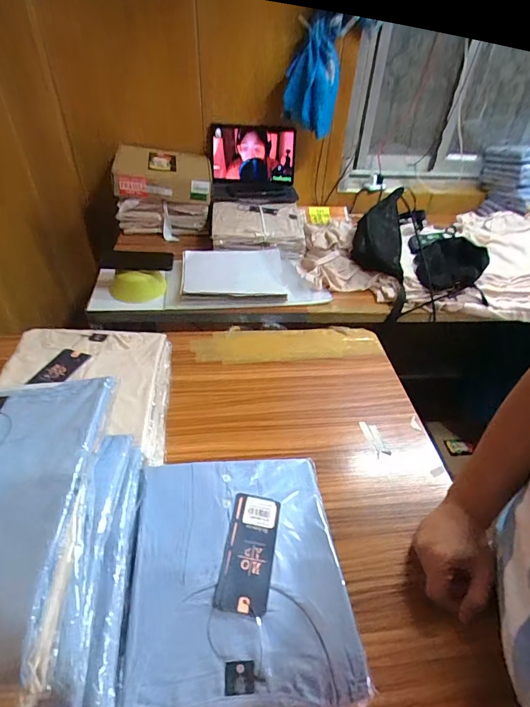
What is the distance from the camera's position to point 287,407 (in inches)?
28.30

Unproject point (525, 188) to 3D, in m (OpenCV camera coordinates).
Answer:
(0.841, -0.533, 1.286)

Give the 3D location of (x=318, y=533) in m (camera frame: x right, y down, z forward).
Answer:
(0.060, 0.202, 0.446)

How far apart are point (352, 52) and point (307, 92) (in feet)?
0.637

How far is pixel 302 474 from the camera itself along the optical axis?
51.0 centimetres

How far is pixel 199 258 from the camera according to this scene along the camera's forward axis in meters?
1.050

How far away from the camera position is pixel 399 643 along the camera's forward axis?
45.5cm

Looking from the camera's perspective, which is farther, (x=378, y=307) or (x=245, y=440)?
(x=378, y=307)

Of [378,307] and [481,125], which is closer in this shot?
[378,307]

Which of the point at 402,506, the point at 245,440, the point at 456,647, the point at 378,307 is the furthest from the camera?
the point at 378,307

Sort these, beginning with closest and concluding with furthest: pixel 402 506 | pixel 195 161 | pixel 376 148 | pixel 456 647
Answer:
pixel 456 647 → pixel 402 506 → pixel 195 161 → pixel 376 148

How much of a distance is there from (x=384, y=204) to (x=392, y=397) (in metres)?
0.579

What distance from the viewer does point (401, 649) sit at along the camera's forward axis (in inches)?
17.75

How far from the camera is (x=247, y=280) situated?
1.139 m

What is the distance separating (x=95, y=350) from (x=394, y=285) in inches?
28.75

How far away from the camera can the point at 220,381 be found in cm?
75.7

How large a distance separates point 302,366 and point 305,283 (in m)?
0.294

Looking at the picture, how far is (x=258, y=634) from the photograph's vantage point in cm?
36.5

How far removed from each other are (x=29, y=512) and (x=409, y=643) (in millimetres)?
432

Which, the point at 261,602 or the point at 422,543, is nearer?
the point at 261,602

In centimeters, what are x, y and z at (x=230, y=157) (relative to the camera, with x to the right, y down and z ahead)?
(-11.0, -62.9, 128.3)

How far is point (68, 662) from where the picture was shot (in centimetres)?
27.9

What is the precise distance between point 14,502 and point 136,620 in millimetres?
169
